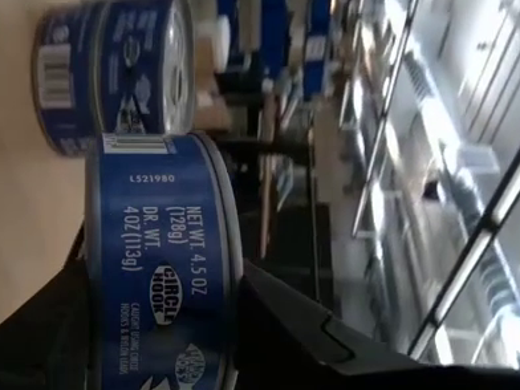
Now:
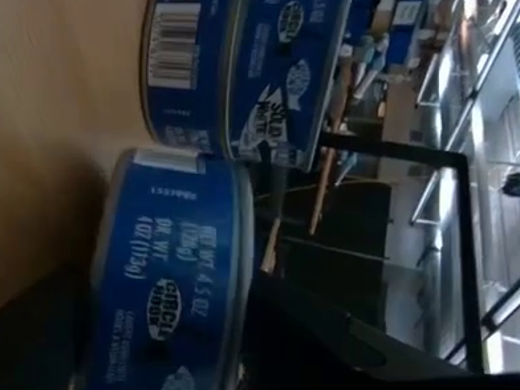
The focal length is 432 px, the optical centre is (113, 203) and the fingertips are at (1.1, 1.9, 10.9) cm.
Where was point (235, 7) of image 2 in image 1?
[94, 44]
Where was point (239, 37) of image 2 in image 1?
[99, 66]
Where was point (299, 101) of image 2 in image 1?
[147, 106]
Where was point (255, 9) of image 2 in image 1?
[107, 45]
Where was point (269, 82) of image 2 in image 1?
[124, 95]
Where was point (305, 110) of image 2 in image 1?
[153, 112]
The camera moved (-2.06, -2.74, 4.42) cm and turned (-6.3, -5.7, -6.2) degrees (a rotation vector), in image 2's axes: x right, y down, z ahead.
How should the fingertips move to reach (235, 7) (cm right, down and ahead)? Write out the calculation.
In image 1: (94, 44)
Lens distortion: small
With the camera's turn undone = (94, 44) rotated by (6.3, 5.7, 6.2) degrees = (158, -12)
Disparity in x = 158 − 235 = -77 px
Pixels from centre = 158 − 113 = 45 px
Depth = (focal length × move right − pixels from centre × move ahead) / disparity = (432 × (-2.06) − 45 × 4.42) / (-77) = (-889.92 − 198.9) / (-77) = -1088.82 / (-77) = 14.1 cm
Right of the camera = (x − centre x) × depth / focal length = (235 − 113) × 14.1 / 432 = 4.0 cm
Down from the camera = (y − centre y) × depth / focal length = (7 − 203) × 14.1 / 432 = -6.4 cm
From the fingertips = (right, down, depth) − fingertips = (4.0, -6.4, 14.1) − (1.1, 1.9, 10.9) = (2.9, -8.3, 3.2) cm
Between the fingers? no
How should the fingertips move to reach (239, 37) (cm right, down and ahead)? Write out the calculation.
In image 1: (99, 66)
Lens distortion: small
With the camera's turn undone = (99, 66) rotated by (6.3, 5.7, 6.2) degrees = (161, 13)
Disparity in x = 161 − 239 = -78 px
Pixels from centre = 161 − 113 = 48 px
Depth = (focal length × move right − pixels from centre × move ahead) / disparity = (432 × (-2.06) − 48 × 4.42) / (-78) = (-889.92 − 212.16) / (-78) = -1102.08 / (-78) = 14.1 cm
Right of the camera = (x − centre x) × depth / focal length = (239 − 113) × 14.1 / 432 = 4.1 cm
Down from the camera = (y − centre y) × depth / focal length = (37 − 203) × 14.1 / 432 = -5.4 cm
From the fingertips = (right, down, depth) − fingertips = (4.1, -5.4, 14.1) − (1.1, 1.9, 10.9) = (3.0, -7.3, 3.2) cm
Between the fingers? no
